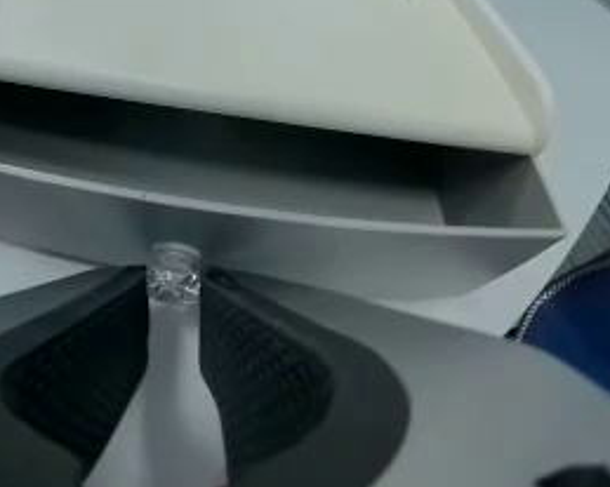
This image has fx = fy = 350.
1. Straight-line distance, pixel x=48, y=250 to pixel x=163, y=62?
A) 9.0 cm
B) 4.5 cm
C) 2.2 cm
A) 9.0 cm
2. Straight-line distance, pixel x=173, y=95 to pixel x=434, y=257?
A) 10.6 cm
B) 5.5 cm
A) 10.6 cm
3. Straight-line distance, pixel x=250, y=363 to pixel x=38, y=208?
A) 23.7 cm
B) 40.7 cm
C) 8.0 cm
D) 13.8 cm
C) 8.0 cm
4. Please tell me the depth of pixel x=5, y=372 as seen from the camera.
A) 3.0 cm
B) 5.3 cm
B) 5.3 cm
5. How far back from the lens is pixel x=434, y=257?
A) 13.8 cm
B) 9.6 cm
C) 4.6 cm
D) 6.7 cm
A) 13.8 cm
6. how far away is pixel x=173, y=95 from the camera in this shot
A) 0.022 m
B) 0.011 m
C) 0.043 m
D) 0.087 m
D) 0.087 m
